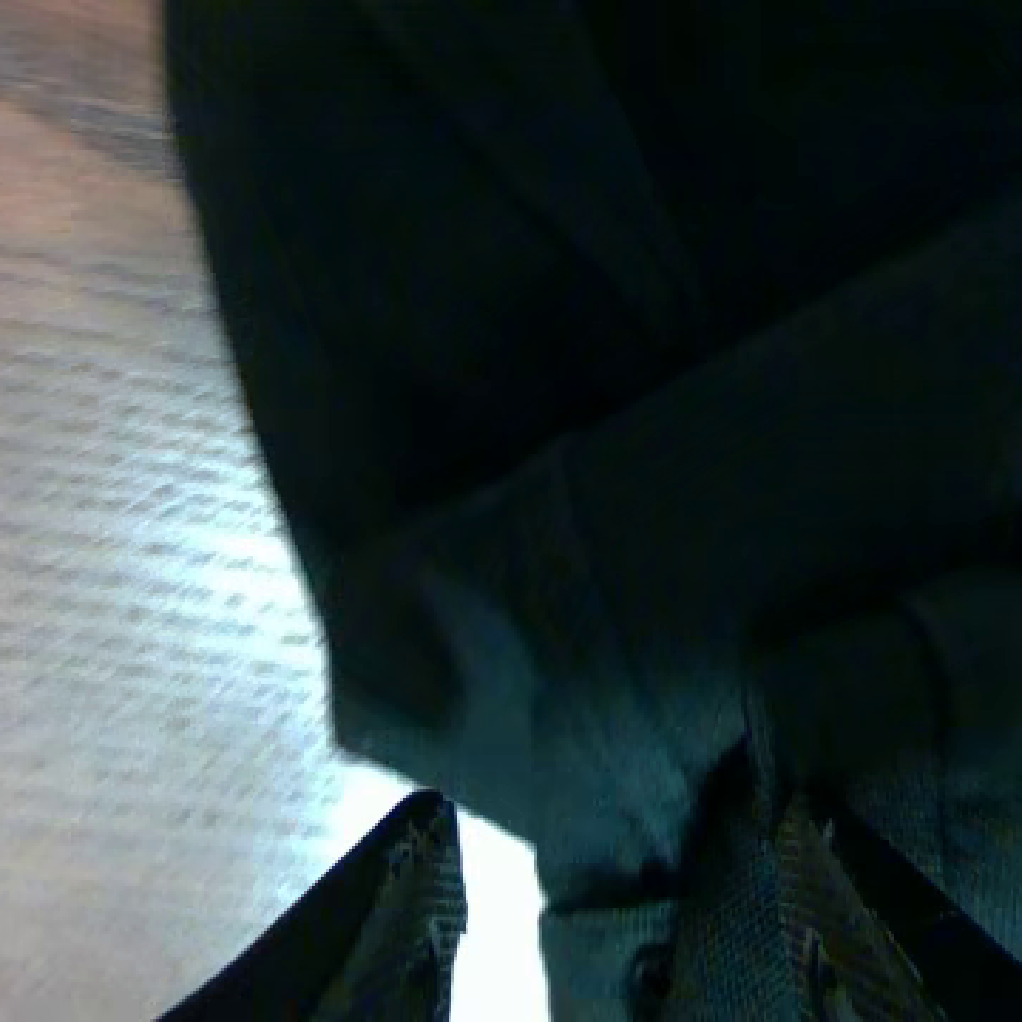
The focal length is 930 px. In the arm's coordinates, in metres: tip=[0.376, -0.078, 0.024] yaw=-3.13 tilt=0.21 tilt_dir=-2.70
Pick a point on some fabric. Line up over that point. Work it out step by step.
Fabric: pixel (782, 401)
Going straight down, the gripper lands at: (604, 805)
Gap right in the picture: about 0.017 m
Gap up in the picture: about 0.044 m
Picture right, in the arm's axes = (cos(yaw), sin(yaw)) = (cos(-3.13), sin(-3.13)) = (-1.000, -0.012)
Picture up, in the arm's axes = (-sin(yaw), cos(yaw)) = (0.012, -1.000)
Move = gap right * picture right + gap up * picture up = 0.017 * (-1.000, -0.012) + 0.044 * (0.012, -1.000) = (-0.016, -0.044) m
Target = tip + move = (0.376, -0.078) + (-0.016, -0.044) = (0.360, -0.122) m
Distance to move = sqrt((-0.016)^2 + (-0.044)^2) = 0.047 m
Lined up before moving (within 0.02 m)? 0.047 >= 0.02, so no
